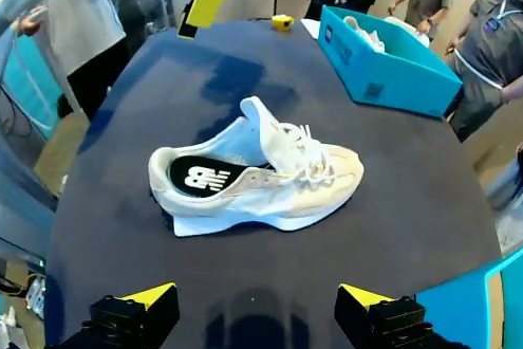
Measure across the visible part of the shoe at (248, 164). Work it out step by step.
Physical size ≈ 15.4 cm
Endpoints: (227, 127), (287, 230)
Size in the image = √((287 - 227)² + (230 - 127)²) = 119 px
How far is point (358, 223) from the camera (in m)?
0.309
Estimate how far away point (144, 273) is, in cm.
27.9
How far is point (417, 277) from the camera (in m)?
0.269
